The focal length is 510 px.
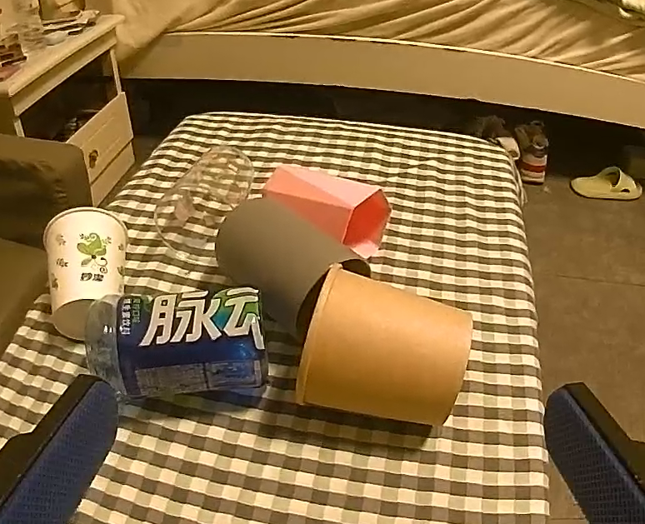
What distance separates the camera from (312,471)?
290mm

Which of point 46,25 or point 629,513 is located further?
point 46,25

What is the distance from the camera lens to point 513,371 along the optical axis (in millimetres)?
341

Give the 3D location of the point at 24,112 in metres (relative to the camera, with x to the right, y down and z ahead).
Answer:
(-0.674, -0.328, 0.982)

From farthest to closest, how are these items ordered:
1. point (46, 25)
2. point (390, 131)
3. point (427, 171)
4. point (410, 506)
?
point (46, 25) → point (390, 131) → point (427, 171) → point (410, 506)

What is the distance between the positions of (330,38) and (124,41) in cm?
58.2

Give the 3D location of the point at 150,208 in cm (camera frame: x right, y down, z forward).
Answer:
(-16.6, -5.0, 47.6)

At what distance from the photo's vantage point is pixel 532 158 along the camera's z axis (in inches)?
54.28

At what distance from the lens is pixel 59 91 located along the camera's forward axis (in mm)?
1235

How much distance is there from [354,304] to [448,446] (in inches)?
4.46

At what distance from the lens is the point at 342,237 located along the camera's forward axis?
0.381 meters

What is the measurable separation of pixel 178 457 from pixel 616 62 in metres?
1.350

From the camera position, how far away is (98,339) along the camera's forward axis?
0.938 feet

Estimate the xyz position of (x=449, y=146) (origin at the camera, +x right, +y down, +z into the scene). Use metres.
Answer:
(0.145, -0.132, 0.564)

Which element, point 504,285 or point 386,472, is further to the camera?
point 504,285

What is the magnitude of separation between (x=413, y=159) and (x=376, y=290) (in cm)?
29.0

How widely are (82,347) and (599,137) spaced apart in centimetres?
167.1

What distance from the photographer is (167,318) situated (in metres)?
0.293

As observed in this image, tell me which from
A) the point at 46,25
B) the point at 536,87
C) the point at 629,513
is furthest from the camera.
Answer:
the point at 536,87

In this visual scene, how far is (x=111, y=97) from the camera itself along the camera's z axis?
130.5 cm

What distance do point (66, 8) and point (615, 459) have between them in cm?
163.9

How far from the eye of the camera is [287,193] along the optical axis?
1.360 ft

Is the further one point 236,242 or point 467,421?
point 236,242
